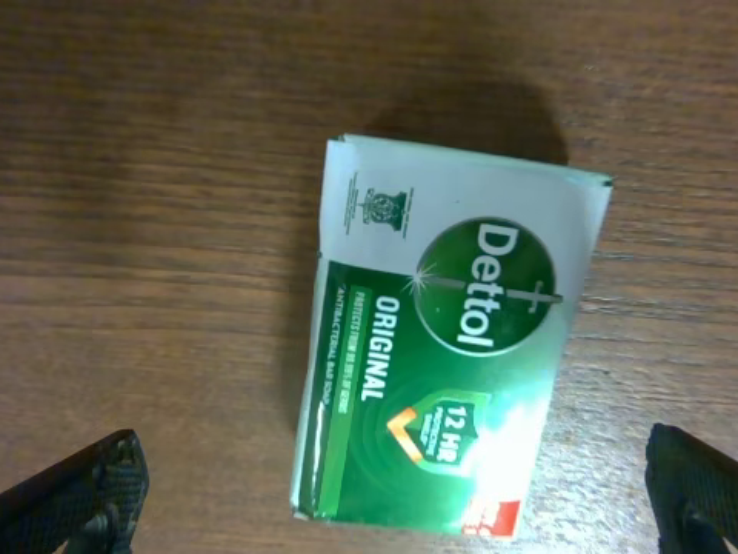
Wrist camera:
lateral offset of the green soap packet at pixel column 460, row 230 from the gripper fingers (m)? Probably 0.015 m to the right.
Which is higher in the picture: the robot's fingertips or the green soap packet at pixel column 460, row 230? The green soap packet at pixel column 460, row 230 is higher in the picture.
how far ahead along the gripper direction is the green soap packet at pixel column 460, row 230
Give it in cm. The green soap packet at pixel column 460, row 230 is 2.0 cm ahead.
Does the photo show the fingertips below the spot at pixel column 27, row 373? Yes.
